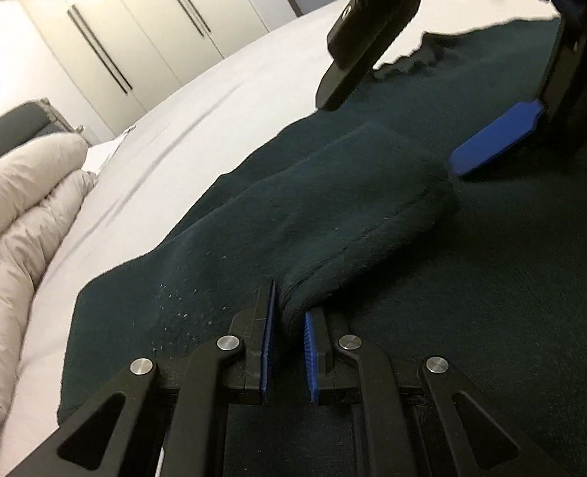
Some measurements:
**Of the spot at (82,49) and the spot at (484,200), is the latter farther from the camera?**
Nope

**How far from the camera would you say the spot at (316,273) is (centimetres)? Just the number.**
11.6

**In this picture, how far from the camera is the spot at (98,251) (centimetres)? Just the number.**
32.8

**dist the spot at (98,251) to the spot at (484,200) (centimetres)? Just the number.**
41.9

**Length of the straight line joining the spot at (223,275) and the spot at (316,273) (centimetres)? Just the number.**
5.0

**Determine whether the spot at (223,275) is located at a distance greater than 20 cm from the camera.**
Nope

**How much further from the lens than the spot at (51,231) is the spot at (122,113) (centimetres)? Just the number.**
153.5

